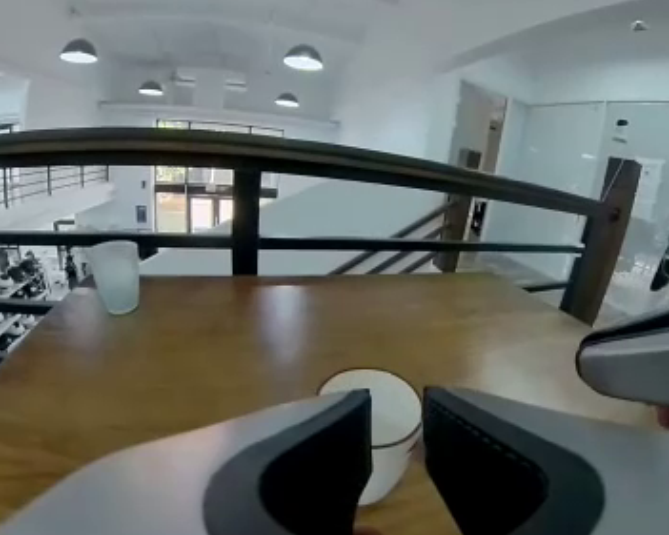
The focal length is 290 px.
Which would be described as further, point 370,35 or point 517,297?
point 370,35

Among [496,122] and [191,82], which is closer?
[496,122]

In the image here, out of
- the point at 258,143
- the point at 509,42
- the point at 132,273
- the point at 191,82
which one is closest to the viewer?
the point at 132,273

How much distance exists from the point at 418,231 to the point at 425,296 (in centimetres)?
192.3

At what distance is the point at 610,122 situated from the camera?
2.25m

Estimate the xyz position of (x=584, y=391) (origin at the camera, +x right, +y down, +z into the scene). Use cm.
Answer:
(34.7, 18.7, 30.0)

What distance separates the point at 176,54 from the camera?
13.297 feet

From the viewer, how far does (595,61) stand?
6.975 ft

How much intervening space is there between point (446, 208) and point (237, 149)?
226.3 cm

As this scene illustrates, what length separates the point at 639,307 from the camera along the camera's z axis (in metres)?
2.17

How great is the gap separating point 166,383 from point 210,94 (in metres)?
6.10

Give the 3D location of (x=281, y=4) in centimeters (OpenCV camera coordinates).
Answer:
(-91.9, -361.8, 319.3)

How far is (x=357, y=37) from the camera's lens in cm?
375.7

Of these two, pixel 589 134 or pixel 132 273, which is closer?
pixel 132 273

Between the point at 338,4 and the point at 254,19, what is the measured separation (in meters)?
1.29

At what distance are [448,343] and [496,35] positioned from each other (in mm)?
2560

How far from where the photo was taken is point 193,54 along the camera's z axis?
4119 mm

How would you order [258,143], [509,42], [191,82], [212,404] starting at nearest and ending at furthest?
[212,404] → [258,143] → [509,42] → [191,82]

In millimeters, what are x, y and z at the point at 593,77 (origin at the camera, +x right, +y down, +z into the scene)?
(3109, -2420, 2237)

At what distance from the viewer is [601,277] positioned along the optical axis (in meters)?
1.14

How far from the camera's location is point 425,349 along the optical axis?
1.328ft

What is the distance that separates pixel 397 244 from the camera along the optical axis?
2.525 ft

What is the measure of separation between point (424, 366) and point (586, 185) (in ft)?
13.08
